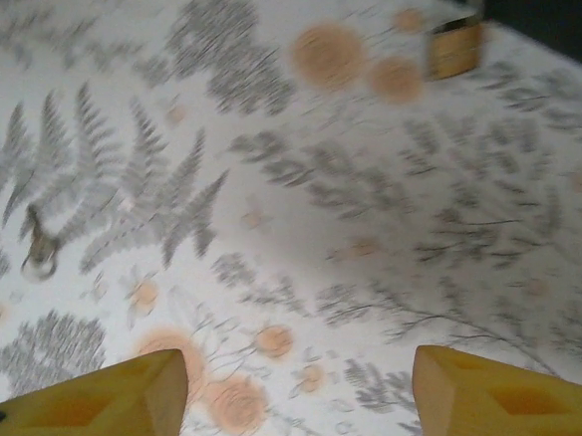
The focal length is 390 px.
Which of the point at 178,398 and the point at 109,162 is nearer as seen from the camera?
the point at 178,398

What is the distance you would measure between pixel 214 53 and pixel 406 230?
149 mm

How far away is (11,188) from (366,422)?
0.231 m

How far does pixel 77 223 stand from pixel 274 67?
0.141 metres

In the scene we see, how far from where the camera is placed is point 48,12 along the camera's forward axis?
0.226 m

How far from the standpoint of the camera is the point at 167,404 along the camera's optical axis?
0.083 metres

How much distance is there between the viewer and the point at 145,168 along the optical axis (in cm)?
21.7

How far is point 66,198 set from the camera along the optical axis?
21.5cm

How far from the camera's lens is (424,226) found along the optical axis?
214 millimetres

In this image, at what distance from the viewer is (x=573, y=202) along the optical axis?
216mm

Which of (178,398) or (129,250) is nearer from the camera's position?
(178,398)

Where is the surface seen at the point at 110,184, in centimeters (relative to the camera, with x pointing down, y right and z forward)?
(-1.9, -10.0, 21.6)

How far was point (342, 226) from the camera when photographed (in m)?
0.214

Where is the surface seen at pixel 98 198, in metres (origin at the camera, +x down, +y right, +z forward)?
(-0.011, -0.106, 0.215)

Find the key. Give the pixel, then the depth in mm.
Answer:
(39, 257), 211 mm

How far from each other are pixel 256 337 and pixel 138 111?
142 mm

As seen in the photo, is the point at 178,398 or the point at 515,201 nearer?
the point at 178,398

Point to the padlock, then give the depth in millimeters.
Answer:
[454, 45], 203 millimeters

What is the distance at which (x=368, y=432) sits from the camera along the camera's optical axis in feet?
0.662
